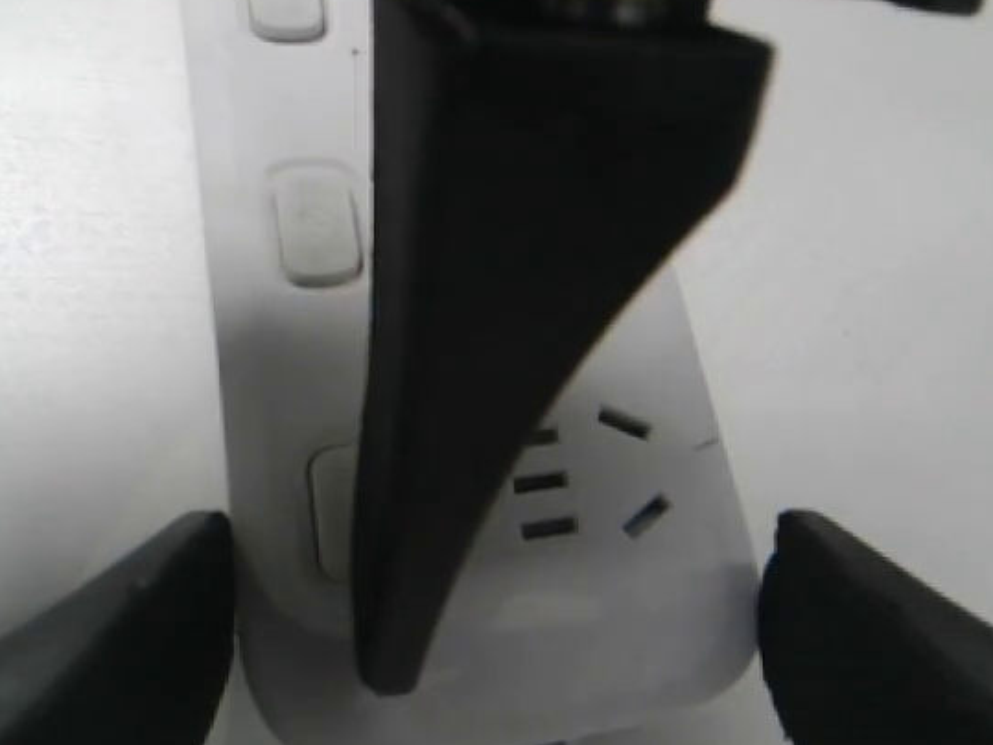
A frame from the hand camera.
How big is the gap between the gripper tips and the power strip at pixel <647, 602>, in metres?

0.018 metres

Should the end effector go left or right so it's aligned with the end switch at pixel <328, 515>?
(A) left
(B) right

A

